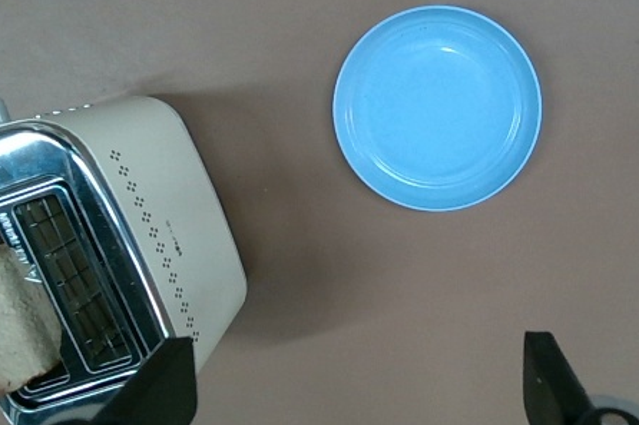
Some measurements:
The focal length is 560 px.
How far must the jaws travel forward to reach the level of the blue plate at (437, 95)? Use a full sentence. Along the tool axis, the blue plate sits beyond the tool tip by 38.6 cm.
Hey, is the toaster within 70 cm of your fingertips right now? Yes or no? yes
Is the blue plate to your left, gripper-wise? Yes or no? no
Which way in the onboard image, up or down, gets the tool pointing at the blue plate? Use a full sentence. To point straight at the blue plate, the robot's hand shifts in its camera picture up.
